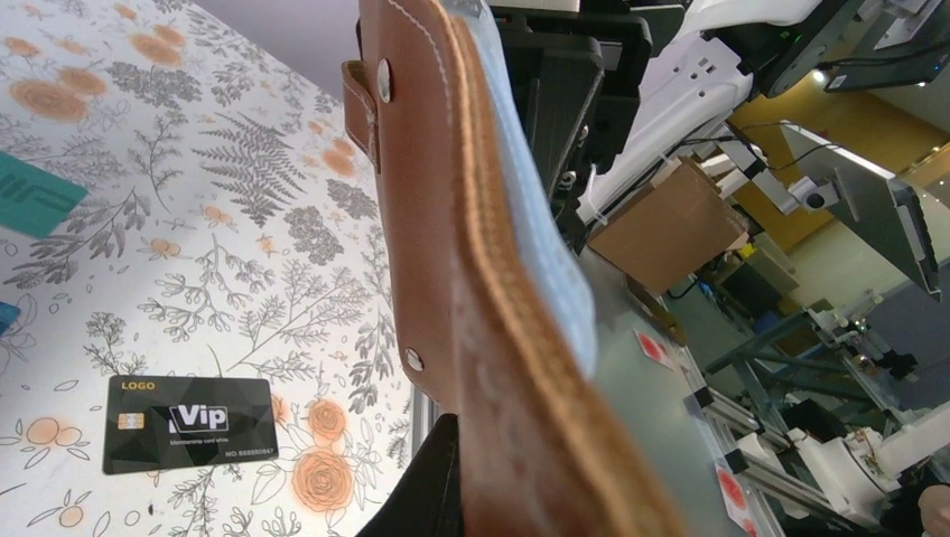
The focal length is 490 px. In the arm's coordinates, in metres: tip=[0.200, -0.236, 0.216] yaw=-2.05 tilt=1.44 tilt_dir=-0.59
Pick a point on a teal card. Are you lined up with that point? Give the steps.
Teal card: at (34, 192)
Going straight down, the gripper lands: below the picture
Error right in the picture ≈ -0.186 m
Error up in the picture ≈ 0.204 m
Picture right, in the arm's axes = (cos(yaw), sin(yaw)) = (cos(-2.05), sin(-2.05)) = (-0.461, -0.887)
Picture up, in the arm's axes = (-sin(yaw), cos(yaw)) = (0.887, -0.461)
Move = error right × picture right + error up × picture up = -0.186 × (-0.461, -0.887) + 0.204 × (0.887, -0.461) = (0.267, 0.071) m
Goal = tip + move = (0.200, -0.236) + (0.267, 0.071) = (0.467, -0.165) m
Length of the move = √(0.267² + 0.071²) = 0.276 m
Lined up (within 0.02 m)? 0.276 ≥ 0.02, so no
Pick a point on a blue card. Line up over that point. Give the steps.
Blue card: at (5, 318)
Going straight down, the gripper lands: below the picture
Error right in the picture ≈ -0.142 m
Error up in the picture ≈ 0.122 m
Picture right, in the arm's axes = (cos(yaw), sin(yaw)) = (cos(-2.05), sin(-2.05)) = (-0.461, -0.887)
Picture up, in the arm's axes = (-sin(yaw), cos(yaw)) = (0.887, -0.461)
Move = error right × picture right + error up × picture up = -0.142 × (-0.461, -0.887) + 0.122 × (0.887, -0.461) = (0.174, 0.070) m
Goal = tip + move = (0.200, -0.236) + (0.174, 0.070) = (0.374, -0.166) m
Length of the move = √(0.174² + 0.070²) = 0.188 m
Lined up already (within 0.02 m)? 0.188 ≥ 0.02, so no
